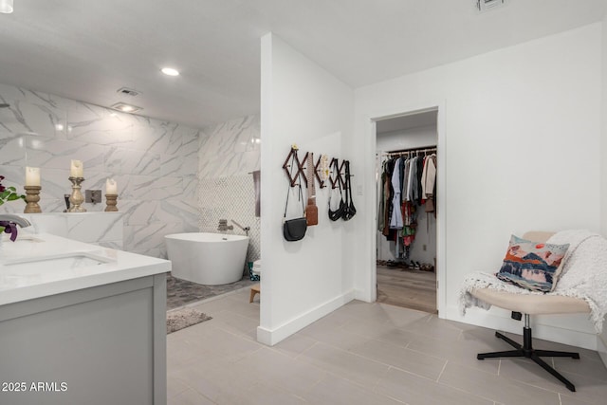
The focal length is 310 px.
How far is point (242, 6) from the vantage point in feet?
6.72

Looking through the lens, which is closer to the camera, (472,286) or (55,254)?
(55,254)

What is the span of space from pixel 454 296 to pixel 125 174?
440 cm

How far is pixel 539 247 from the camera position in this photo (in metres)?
2.17

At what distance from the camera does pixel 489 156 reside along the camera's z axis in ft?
8.78

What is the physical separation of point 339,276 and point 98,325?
2.49m

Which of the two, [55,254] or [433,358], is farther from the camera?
[433,358]

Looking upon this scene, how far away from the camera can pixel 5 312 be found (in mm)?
773

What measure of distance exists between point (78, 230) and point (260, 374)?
1938mm

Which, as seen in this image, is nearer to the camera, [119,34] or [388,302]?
[119,34]

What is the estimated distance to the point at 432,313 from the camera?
9.88 ft

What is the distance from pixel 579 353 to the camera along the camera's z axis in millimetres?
2209

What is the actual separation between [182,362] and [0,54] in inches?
121

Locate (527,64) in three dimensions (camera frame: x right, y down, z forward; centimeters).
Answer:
(182, -112, 251)

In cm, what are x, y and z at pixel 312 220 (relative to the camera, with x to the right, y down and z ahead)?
(8, 16, 270)

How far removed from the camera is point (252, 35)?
240 centimetres

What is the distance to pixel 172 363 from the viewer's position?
6.81 feet

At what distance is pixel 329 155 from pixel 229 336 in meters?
1.85

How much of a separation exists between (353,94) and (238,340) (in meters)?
2.75

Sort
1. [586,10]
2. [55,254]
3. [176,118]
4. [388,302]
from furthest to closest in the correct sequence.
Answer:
[176,118]
[388,302]
[586,10]
[55,254]

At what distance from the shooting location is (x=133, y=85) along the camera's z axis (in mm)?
3432

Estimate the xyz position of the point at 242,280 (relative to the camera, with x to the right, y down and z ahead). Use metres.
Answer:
(-0.85, 1.09, 4.33)

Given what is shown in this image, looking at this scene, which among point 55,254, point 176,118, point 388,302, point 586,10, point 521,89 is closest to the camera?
point 55,254
